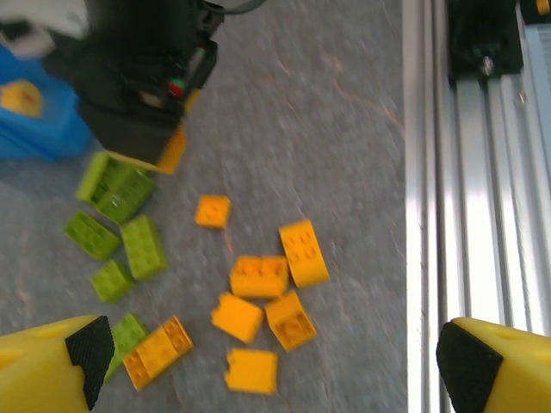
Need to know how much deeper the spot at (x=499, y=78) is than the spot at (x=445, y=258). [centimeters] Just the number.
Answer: 5.5
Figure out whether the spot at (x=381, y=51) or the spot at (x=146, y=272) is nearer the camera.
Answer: spot at (x=146, y=272)
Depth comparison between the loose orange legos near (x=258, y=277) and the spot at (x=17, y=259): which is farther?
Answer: spot at (x=17, y=259)
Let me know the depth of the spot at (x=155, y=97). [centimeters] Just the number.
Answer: 18.0
